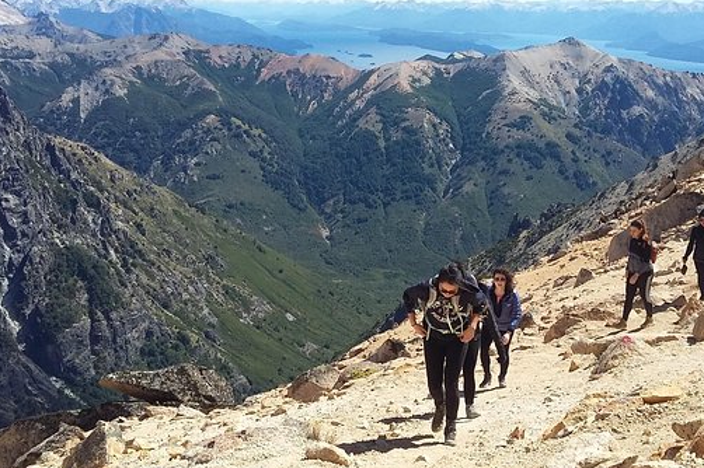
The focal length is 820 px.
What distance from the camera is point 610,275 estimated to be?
104 ft

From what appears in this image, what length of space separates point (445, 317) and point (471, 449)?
7.70 feet

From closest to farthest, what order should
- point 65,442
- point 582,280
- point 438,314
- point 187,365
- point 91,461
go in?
1. point 438,314
2. point 91,461
3. point 65,442
4. point 187,365
5. point 582,280

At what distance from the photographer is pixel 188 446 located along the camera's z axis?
18.3 metres

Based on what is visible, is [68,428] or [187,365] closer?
[68,428]

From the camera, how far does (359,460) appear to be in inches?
573

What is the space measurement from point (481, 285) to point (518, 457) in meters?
7.77

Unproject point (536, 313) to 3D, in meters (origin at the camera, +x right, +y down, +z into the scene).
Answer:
(6.41, 2.75, 28.66)

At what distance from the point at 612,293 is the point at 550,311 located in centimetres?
217

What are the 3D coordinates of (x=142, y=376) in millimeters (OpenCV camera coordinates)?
(-6813, 4625, 26829)

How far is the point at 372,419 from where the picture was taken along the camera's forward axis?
17868 mm

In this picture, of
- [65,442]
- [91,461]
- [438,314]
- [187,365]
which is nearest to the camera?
[438,314]

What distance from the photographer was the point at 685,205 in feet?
122

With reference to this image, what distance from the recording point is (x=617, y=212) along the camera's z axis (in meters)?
51.3

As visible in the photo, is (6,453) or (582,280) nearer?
(6,453)

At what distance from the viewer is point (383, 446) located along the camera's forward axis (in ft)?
50.5

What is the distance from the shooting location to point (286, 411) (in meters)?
21.2

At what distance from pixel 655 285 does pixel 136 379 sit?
17368 millimetres

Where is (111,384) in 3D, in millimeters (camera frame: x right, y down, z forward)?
(-7898, 4950, 27116)

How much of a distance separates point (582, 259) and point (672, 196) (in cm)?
506

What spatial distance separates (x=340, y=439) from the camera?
16509 millimetres

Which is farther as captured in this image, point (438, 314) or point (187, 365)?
point (187, 365)

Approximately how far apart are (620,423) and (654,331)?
28.4 feet
